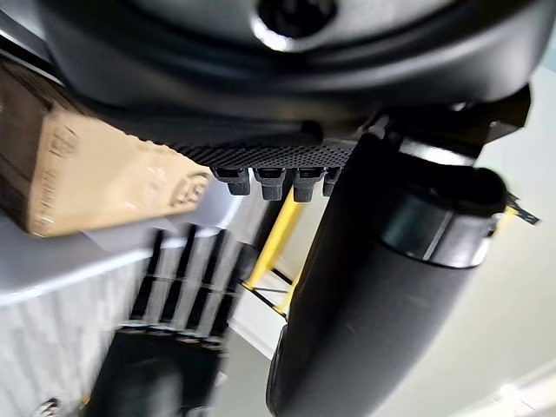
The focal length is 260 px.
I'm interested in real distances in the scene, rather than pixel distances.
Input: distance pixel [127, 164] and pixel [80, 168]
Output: 53 millimetres
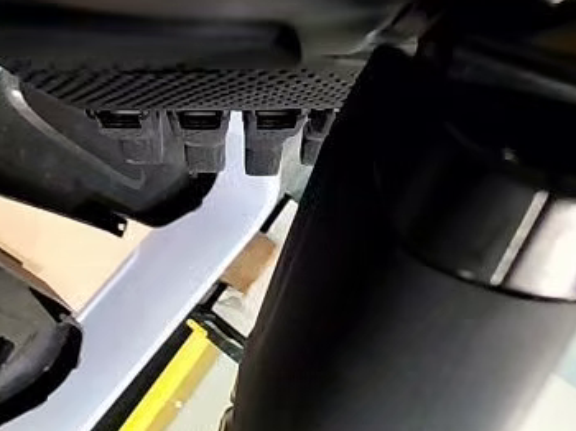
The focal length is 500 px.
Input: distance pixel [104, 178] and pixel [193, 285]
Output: 189 millimetres
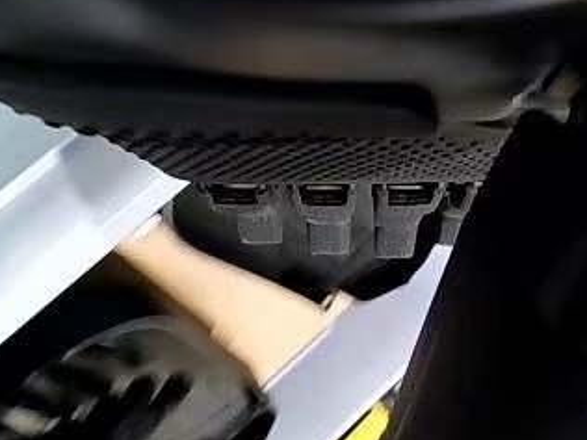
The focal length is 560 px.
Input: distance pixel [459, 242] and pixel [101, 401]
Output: 290 millimetres
